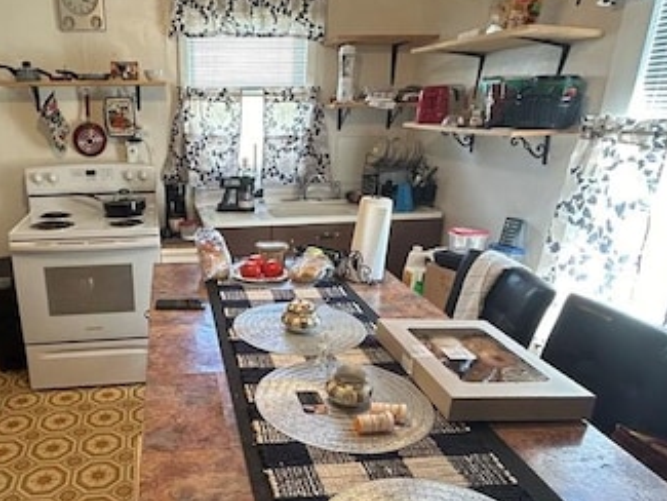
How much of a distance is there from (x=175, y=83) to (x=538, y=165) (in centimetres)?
201

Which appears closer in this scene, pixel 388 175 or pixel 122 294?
pixel 122 294

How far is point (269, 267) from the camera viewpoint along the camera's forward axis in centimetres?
188

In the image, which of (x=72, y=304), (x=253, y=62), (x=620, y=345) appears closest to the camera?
(x=620, y=345)

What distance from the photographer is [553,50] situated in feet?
8.52

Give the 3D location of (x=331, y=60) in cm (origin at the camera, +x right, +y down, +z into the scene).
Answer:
(-7, -117, 353)

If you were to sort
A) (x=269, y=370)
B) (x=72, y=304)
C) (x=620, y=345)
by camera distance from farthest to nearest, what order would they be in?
(x=72, y=304) → (x=620, y=345) → (x=269, y=370)

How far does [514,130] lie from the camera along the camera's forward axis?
250 centimetres

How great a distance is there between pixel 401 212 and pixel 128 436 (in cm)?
203

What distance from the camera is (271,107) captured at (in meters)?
3.39

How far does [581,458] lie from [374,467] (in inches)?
15.0

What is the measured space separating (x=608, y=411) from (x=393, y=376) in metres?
0.61

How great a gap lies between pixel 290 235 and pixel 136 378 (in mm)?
1174

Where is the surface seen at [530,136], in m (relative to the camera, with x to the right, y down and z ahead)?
(0.74, -0.44, 2.46)

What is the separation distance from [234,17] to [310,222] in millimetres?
1283

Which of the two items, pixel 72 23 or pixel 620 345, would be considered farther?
pixel 72 23

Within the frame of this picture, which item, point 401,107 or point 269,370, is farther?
point 401,107

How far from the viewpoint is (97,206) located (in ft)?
9.91

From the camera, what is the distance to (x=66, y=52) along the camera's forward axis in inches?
116

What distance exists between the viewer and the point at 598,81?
2.39 metres

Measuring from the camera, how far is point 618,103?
2.30 metres

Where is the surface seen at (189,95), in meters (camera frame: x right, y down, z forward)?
(-0.89, -0.92, 3.17)

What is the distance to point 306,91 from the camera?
345cm
